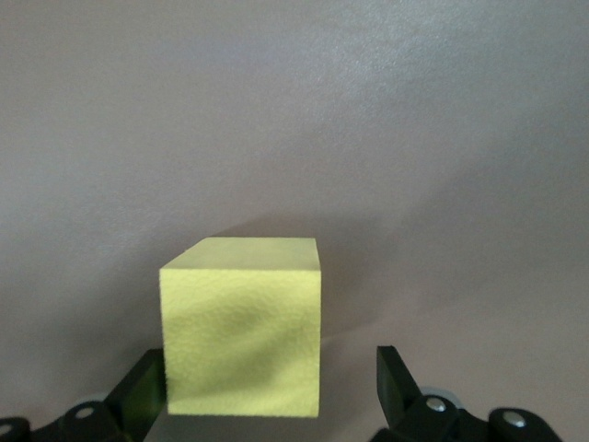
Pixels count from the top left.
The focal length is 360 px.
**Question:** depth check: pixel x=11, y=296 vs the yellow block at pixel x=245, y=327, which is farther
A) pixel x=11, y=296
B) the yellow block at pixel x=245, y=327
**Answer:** A

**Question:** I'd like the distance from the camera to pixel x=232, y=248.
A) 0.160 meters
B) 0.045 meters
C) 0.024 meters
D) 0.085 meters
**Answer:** A

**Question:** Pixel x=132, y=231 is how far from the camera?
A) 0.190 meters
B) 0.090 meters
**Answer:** A

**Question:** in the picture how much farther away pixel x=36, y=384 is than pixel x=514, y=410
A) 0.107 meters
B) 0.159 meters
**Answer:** A

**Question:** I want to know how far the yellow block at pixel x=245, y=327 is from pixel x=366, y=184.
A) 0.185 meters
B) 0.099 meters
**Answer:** B

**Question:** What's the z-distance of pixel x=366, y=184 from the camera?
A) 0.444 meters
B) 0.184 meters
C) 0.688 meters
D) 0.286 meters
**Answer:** B

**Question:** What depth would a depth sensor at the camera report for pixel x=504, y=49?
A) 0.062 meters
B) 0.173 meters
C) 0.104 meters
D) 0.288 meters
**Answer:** B

